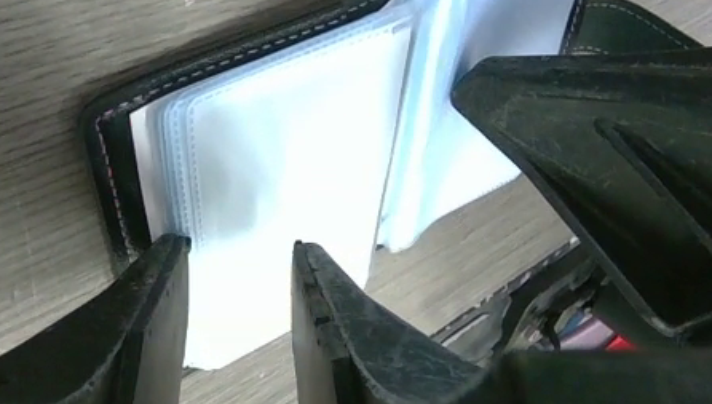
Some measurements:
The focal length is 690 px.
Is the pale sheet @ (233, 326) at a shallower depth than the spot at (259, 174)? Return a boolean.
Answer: false
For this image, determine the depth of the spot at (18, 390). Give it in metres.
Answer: 0.068
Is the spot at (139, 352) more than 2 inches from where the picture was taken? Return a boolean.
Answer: true
